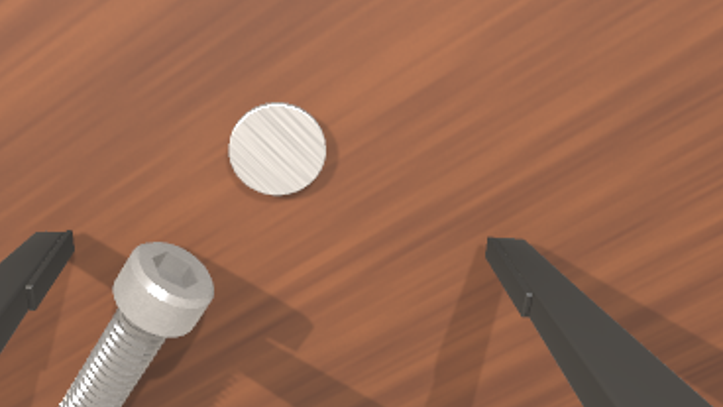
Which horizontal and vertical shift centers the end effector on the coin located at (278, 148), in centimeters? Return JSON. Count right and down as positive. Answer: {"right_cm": 0.0, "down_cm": -2.2}
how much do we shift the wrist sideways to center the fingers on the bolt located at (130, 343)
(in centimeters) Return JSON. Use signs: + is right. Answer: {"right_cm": -3.0}
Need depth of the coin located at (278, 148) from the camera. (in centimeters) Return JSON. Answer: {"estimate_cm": 11.6}
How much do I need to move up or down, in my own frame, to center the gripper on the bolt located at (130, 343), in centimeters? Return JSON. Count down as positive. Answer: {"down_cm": 1.5}
